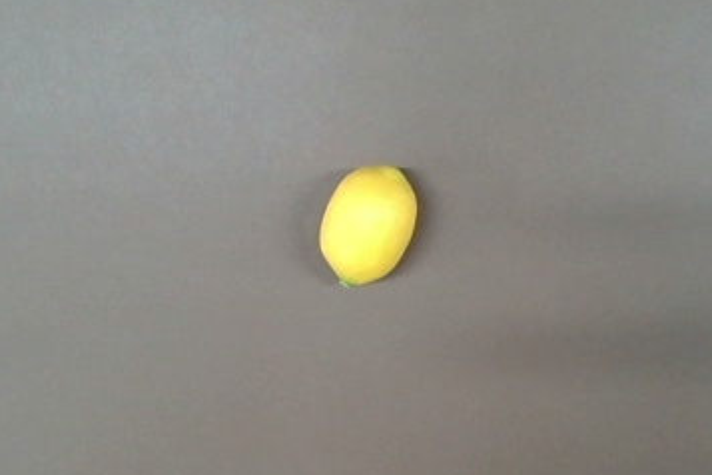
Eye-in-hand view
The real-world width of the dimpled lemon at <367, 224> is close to 0.06 m.
